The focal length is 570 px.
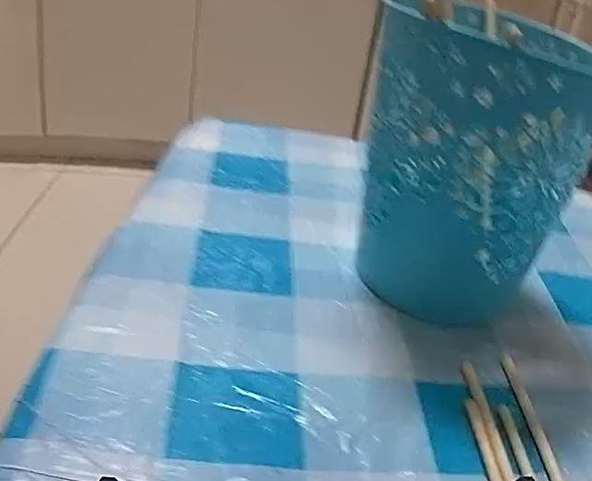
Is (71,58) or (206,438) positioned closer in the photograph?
(206,438)

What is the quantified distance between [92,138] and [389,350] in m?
1.20

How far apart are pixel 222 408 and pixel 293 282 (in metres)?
0.10

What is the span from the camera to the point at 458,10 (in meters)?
0.32

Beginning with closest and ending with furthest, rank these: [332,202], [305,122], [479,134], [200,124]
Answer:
[479,134]
[332,202]
[200,124]
[305,122]

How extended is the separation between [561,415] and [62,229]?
1.05 metres

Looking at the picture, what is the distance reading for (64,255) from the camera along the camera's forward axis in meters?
1.03

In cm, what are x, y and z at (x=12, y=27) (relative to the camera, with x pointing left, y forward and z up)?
(65.3, 114.2, 52.2)

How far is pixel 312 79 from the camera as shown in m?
1.22

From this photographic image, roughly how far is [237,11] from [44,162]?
0.61 m

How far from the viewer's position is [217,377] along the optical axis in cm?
25.0

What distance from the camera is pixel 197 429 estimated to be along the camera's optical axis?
0.729ft

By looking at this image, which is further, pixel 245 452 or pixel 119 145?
pixel 119 145

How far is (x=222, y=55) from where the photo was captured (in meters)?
1.20

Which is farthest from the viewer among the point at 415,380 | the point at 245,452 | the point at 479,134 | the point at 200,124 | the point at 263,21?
the point at 263,21

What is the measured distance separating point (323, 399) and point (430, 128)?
13.4cm

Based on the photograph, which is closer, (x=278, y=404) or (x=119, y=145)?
(x=278, y=404)

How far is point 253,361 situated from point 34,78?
1221 millimetres

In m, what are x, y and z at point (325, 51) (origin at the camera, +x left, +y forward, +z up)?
(-0.061, 1.177, 0.411)

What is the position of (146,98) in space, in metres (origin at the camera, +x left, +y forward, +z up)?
(0.343, 1.258, 0.335)

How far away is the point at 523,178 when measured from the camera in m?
0.25

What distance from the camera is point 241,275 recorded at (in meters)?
0.32

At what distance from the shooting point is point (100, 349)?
0.831 ft
